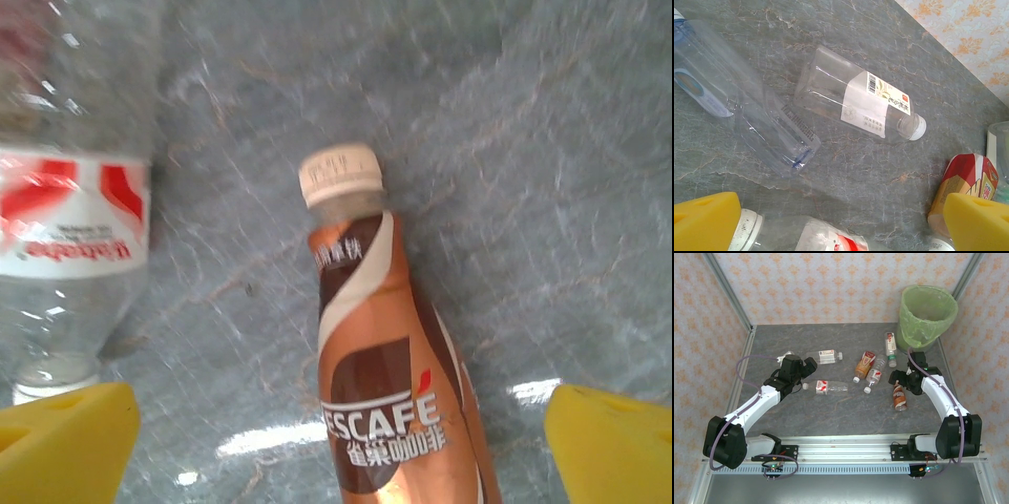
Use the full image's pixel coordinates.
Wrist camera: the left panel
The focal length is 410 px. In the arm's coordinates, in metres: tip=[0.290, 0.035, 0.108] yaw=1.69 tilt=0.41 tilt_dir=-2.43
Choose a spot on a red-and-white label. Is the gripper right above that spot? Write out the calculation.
Red-and-white label: at (65, 209)
Spot straight below the gripper: (373, 337)
Error right in the picture: about -0.115 m
Error up in the picture: about 0.043 m
Picture right, in the arm's axes = (cos(yaw), sin(yaw)) = (cos(1.69), sin(1.69)) = (-0.119, 0.993)
Picture up, in the arm's axes = (-sin(yaw), cos(yaw)) = (-0.993, -0.119)
Move = error right * picture right + error up * picture up = -0.115 * (-0.119, 0.993) + 0.043 * (-0.993, -0.119) = (-0.029, -0.119) m
Goal = tip + move = (0.290, 0.035) + (-0.029, -0.119) = (0.261, -0.084) m
Length of the move = sqrt((-0.029)^2 + (-0.119)^2) = 0.122 m
Lined up (within 0.02 m)? 0.122 >= 0.02, so no
